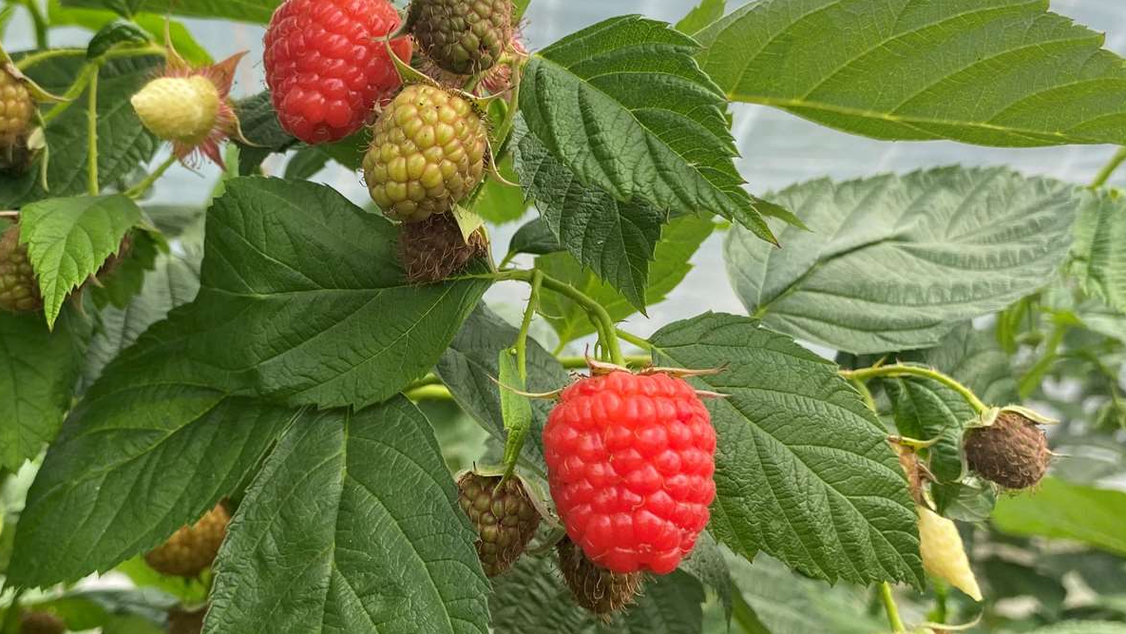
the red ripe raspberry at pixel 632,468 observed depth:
7 in
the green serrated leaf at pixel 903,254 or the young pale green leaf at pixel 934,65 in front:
the young pale green leaf
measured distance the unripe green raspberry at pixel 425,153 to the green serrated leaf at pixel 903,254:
5 in
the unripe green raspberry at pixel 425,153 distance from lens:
7 in
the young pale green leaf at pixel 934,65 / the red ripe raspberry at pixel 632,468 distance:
3 in
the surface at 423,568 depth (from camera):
8 in
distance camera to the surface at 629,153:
7 in
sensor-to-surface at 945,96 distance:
8 in
